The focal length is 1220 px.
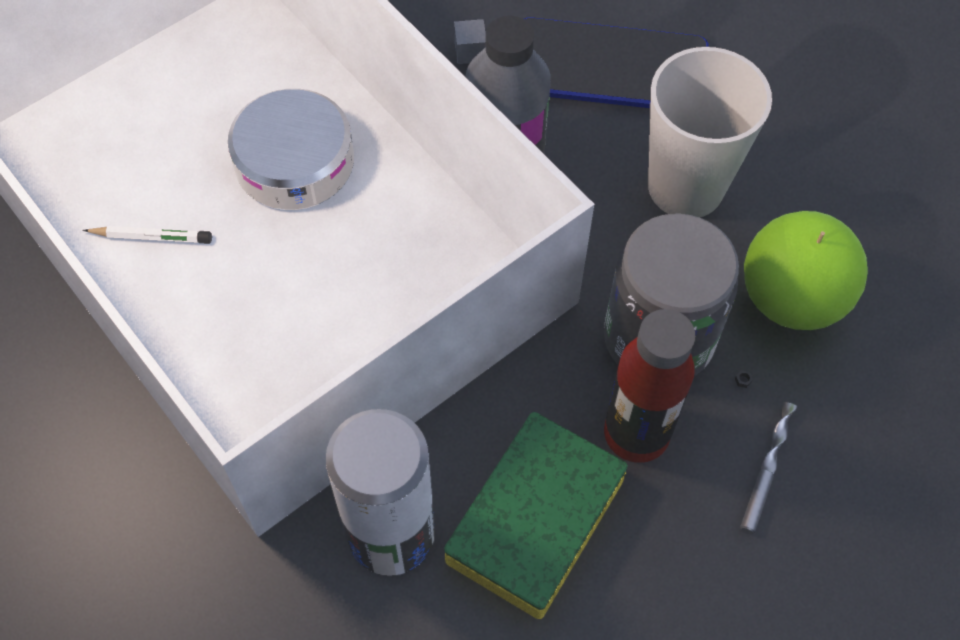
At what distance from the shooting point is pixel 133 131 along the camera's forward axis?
886 millimetres

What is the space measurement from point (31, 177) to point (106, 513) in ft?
0.861

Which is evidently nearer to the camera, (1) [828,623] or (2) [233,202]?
(1) [828,623]

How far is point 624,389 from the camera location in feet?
2.295

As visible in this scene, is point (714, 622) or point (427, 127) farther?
point (427, 127)

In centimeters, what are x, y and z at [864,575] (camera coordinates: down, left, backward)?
(15.4, -23.2, -73.8)

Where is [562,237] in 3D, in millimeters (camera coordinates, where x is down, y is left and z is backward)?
(-49, -49, -724)

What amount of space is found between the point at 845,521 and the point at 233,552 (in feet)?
1.231

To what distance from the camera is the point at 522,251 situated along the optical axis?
0.703 meters

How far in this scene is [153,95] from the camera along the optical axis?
2.957ft

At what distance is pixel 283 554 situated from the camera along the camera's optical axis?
74.2 centimetres

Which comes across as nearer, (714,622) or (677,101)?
(714,622)

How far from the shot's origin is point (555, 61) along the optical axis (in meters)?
0.912

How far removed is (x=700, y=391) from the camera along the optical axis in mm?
795

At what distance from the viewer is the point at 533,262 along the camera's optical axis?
722mm

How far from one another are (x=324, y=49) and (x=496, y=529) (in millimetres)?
405

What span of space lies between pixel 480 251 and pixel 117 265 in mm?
247
